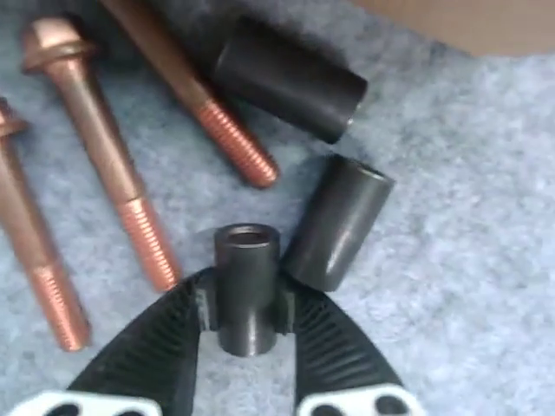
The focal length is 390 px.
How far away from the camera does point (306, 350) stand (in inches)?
3.53

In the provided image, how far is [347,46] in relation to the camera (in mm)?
98

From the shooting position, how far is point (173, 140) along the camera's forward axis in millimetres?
106

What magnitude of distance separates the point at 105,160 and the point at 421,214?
0.287 feet

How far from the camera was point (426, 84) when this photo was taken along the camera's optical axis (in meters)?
0.100

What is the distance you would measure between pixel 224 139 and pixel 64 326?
0.247 ft

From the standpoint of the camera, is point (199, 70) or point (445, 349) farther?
point (445, 349)

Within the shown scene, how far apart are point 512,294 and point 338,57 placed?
0.086m

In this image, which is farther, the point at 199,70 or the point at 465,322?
the point at 465,322

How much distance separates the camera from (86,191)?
4.34 inches

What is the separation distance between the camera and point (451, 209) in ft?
0.361

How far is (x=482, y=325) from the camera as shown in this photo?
121 mm

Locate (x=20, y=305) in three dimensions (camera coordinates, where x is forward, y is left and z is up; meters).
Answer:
(0.122, 0.082, -0.030)

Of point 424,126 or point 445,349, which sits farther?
point 445,349

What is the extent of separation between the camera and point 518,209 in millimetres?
109

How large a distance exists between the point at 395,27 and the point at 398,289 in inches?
2.88

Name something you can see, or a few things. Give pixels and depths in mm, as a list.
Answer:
- bolts (91,147): 103 mm
- sleeve (247,261): 102 mm

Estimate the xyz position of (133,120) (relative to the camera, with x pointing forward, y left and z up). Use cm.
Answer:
(10.5, 4.0, 2.4)
